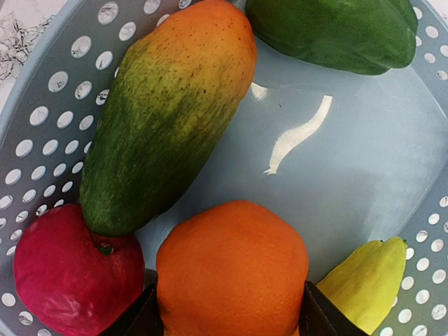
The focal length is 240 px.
the depth at the basket at pixel <42, 140> (centimetres)? Roughly is fine.
8

Seen from the camera, which is farther off, pixel <303, 290> or pixel <345, 254>?
pixel <345, 254>

What's the camera depth reading for the yellow banana at pixel <364, 283> (centimetres)? Roughly is fine.
9

Is the red apple at pixel <73, 280> located more distant from the camera compared to pixel <280, 76>? (yes/no)
No.

Pixel <265, 275> — depth (centimetres)? Roughly is fine.
8

